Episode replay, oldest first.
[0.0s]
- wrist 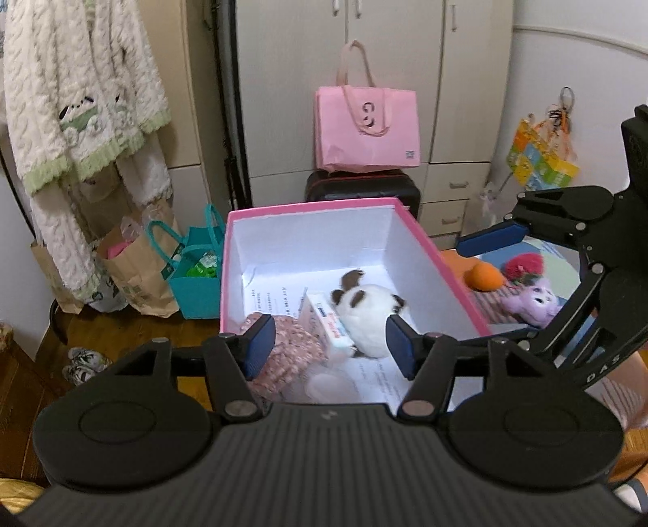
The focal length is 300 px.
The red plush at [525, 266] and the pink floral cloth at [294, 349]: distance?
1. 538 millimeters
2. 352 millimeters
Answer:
2
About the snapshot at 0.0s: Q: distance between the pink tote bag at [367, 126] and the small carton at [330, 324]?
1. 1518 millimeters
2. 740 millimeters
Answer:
2
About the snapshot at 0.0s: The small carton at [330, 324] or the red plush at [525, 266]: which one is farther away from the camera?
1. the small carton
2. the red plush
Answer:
2
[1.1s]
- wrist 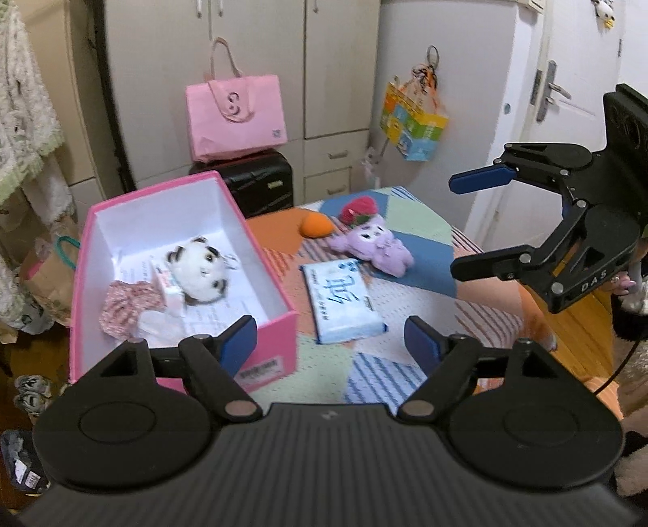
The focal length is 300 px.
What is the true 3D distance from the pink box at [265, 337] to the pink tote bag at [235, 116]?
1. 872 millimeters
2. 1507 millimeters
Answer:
1
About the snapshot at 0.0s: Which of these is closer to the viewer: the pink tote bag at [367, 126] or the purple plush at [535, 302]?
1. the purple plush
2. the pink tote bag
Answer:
1
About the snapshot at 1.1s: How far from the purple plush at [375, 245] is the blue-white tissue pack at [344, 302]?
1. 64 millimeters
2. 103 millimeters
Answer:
2
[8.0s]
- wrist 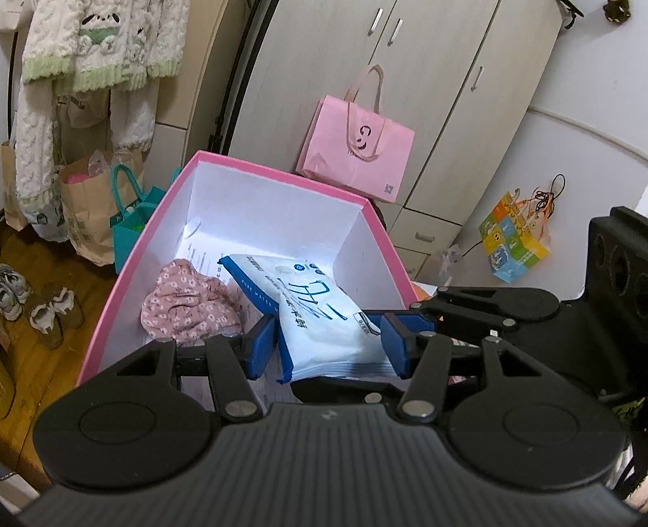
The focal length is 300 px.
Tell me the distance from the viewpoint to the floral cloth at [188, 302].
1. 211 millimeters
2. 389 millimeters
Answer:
1
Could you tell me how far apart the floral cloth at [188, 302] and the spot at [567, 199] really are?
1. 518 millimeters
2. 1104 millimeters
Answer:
2
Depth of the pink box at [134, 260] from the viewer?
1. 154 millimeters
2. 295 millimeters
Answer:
1
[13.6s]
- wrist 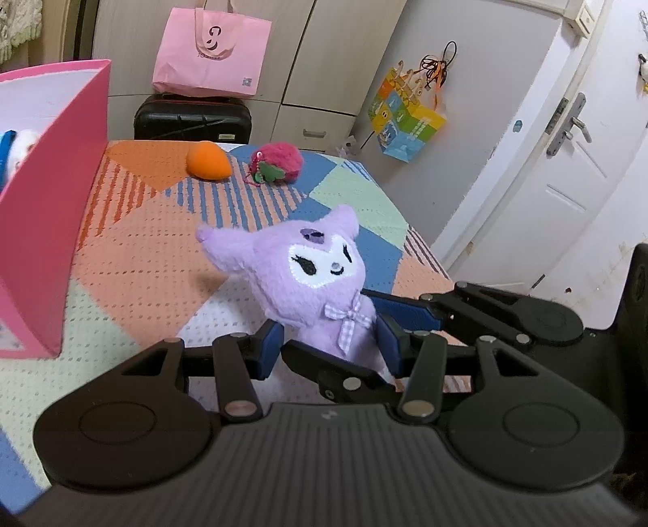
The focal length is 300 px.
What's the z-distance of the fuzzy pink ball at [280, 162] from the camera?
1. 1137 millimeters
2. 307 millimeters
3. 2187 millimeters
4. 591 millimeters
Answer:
2
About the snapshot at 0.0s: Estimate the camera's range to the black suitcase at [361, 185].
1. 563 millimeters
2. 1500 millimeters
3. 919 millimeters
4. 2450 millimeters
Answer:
3
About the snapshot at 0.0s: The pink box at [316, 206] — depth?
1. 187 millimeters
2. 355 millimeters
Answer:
2
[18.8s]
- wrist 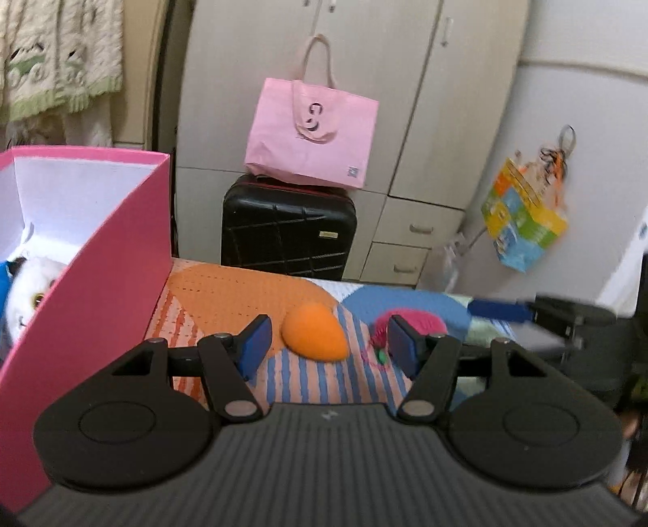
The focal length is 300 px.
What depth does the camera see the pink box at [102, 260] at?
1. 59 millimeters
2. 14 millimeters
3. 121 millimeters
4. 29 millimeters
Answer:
3
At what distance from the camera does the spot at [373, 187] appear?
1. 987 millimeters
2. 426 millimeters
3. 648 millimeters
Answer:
1
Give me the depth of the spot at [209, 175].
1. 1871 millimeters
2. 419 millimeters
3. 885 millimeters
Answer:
3
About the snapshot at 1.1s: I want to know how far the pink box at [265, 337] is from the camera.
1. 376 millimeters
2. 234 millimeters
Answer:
2
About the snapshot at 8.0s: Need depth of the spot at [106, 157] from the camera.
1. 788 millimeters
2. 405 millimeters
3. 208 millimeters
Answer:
1
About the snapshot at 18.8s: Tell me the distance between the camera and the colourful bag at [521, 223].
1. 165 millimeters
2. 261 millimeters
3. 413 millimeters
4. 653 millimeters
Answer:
4
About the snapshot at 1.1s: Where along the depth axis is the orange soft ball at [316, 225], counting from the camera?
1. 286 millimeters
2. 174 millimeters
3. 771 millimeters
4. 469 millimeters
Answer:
4
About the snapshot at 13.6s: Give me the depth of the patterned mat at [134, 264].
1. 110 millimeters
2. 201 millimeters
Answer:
2
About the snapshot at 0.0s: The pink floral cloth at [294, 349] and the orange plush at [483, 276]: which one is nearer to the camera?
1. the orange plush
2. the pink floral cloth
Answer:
2
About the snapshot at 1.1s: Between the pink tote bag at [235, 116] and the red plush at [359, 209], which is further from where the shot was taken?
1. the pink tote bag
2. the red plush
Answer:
1
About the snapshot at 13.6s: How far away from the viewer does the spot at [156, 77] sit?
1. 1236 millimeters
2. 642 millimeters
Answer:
2
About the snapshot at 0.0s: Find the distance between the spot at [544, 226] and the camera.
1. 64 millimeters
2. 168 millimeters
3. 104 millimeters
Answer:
2
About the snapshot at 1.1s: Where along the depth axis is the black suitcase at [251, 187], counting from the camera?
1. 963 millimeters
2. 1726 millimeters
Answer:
1
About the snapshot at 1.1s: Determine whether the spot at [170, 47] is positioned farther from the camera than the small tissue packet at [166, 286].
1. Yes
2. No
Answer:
1
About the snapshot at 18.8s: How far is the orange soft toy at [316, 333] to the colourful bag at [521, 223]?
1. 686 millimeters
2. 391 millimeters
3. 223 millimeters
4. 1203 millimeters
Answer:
1
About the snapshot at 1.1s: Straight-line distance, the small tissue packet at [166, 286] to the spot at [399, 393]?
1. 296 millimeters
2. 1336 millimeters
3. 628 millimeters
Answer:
1
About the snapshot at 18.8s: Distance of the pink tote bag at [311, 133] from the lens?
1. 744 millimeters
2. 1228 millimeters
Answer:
1
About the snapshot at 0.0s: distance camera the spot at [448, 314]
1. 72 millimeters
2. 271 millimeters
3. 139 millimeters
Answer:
2
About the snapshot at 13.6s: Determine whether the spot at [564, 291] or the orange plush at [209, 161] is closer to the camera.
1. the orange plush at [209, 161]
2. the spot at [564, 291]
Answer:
1
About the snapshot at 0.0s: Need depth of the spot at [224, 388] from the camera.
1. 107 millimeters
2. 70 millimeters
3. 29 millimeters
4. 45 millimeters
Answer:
2
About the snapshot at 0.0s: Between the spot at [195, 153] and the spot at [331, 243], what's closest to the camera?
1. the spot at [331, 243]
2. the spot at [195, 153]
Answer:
1
